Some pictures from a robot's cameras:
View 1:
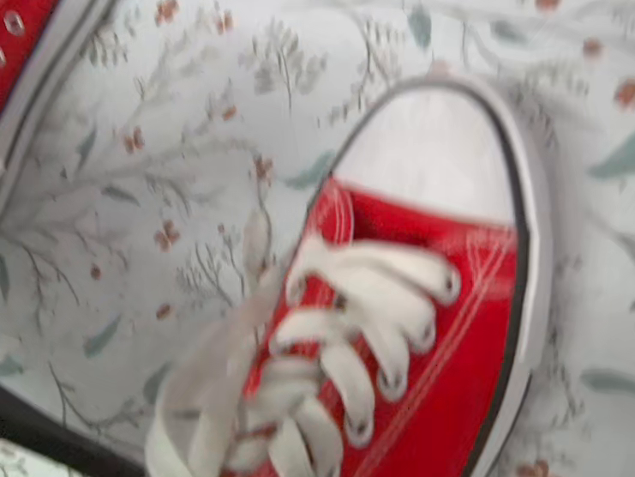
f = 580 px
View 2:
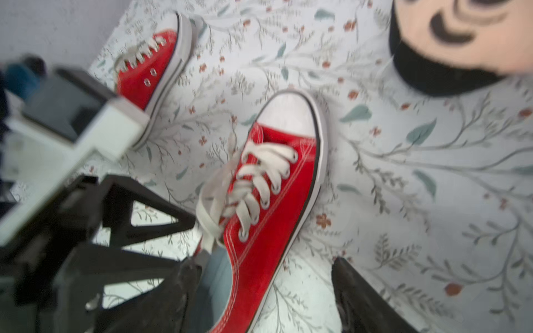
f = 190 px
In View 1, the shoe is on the left.
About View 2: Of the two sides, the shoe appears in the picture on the left.
